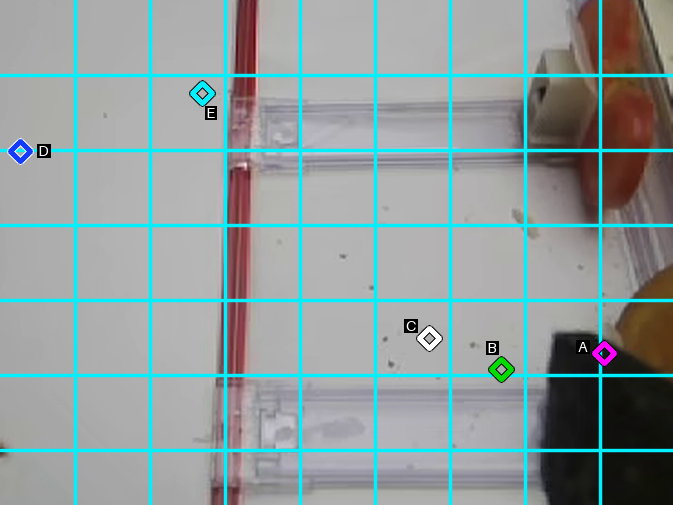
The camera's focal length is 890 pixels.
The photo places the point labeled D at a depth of 40.1 cm.
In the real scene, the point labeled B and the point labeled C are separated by 2.9 cm, point to point.
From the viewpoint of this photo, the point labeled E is 42.0 cm away.
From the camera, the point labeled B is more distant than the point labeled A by 24.1 cm.
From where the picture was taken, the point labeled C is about 35.9 cm away.
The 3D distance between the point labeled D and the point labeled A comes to 34.5 cm.
